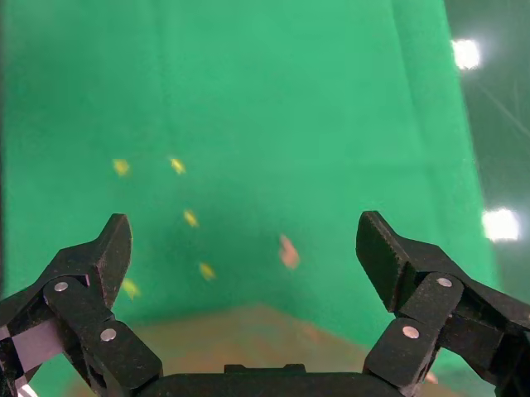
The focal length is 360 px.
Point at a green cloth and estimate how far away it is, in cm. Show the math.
Location: (296, 94)
Opposite edges: (3, 172), (474, 172)
Span in pixels = 474 - 3 = 471 px
True span ≈ 56.1 cm
Distance = focal length × true span / span in pixels = 360 × 56.1 / 471 = 42.9 cm
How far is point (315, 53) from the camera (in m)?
0.450
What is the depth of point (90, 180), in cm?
40.2
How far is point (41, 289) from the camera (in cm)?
10.2
